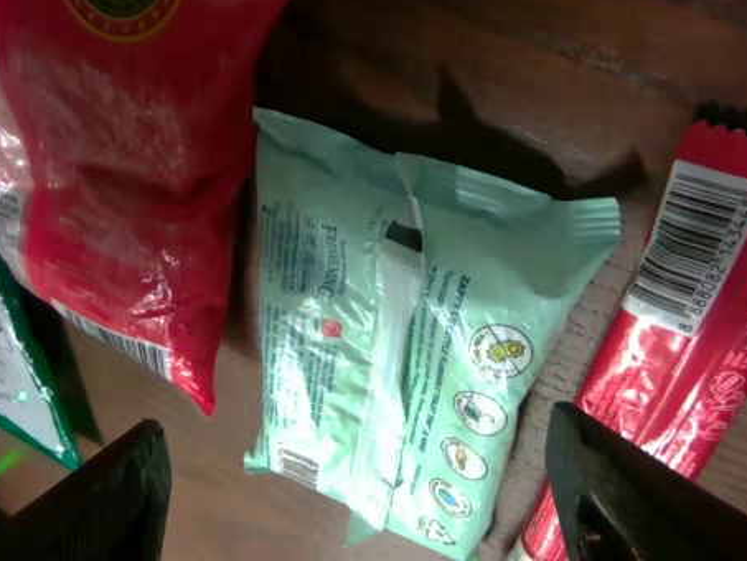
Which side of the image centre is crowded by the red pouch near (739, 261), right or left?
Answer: right
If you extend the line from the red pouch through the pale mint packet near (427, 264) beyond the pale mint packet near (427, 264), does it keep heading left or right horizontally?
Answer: left
